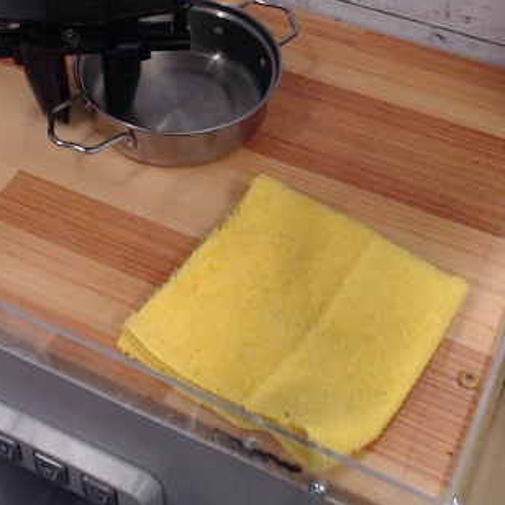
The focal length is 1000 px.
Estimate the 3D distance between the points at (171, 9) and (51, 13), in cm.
5.3
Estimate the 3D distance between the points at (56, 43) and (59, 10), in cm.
2.6
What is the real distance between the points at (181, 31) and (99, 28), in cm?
3.8
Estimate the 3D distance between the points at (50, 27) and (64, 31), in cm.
0.8
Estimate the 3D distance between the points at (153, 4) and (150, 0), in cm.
0.3
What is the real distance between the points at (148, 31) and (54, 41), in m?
0.044
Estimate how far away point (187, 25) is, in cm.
46.5
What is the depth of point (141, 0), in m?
0.450
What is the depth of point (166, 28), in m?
0.464
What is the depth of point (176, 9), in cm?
44.7
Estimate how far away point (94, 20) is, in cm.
44.2
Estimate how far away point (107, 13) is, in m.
0.442
